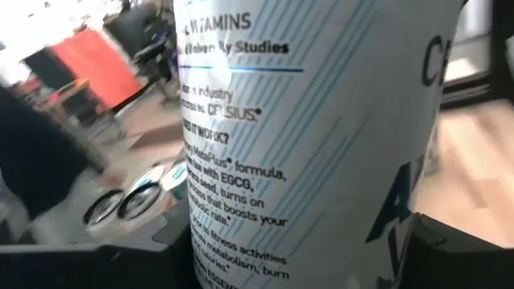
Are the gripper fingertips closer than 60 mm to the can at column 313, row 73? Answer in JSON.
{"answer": false}
